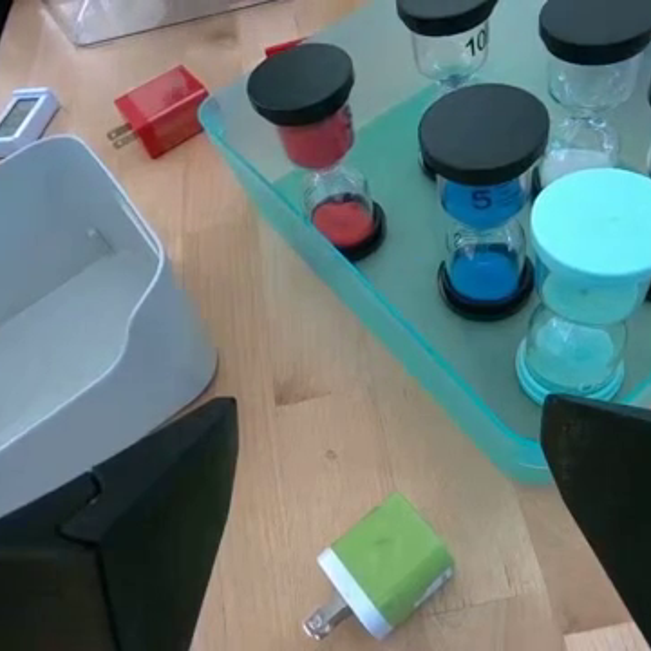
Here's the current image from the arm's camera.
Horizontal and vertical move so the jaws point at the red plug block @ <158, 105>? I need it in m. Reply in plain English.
0.136 m left and 0.055 m up in the end effector's frame.
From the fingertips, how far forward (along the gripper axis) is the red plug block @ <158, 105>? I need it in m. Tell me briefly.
0.322 m forward.
